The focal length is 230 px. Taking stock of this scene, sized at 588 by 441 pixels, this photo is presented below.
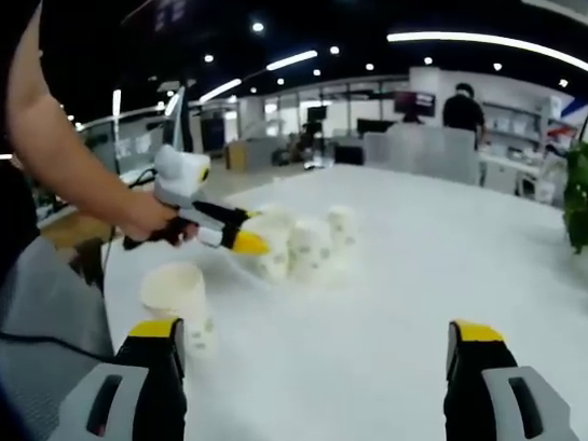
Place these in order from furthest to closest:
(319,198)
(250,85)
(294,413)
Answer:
(250,85) > (319,198) > (294,413)

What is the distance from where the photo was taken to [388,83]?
4.522 meters

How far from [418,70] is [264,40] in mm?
3282

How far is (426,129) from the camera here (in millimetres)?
913

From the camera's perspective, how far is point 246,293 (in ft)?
1.049

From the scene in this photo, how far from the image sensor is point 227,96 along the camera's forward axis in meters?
5.266

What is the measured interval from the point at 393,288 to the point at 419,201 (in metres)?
0.447

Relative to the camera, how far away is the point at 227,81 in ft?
16.325

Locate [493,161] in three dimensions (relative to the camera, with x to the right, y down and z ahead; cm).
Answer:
(219.8, -67.9, 175.8)

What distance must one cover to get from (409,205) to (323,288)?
435mm

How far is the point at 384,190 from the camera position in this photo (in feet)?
2.465

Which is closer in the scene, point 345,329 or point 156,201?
point 345,329

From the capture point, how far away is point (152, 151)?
5056 mm

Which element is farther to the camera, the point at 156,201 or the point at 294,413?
the point at 156,201

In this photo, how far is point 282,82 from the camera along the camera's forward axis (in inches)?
208.41

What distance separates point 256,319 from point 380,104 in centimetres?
585.7

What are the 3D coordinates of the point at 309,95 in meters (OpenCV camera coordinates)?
(0.344, -3.337, 5.444)

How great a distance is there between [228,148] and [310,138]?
6.939ft

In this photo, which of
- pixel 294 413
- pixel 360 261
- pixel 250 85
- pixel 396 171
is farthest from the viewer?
pixel 250 85

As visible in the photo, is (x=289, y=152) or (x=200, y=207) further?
(x=289, y=152)

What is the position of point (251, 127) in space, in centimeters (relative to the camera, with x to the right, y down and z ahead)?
(-113.5, -242.3, 559.4)

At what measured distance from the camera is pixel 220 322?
0.870 ft

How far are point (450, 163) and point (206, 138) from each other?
5924 mm
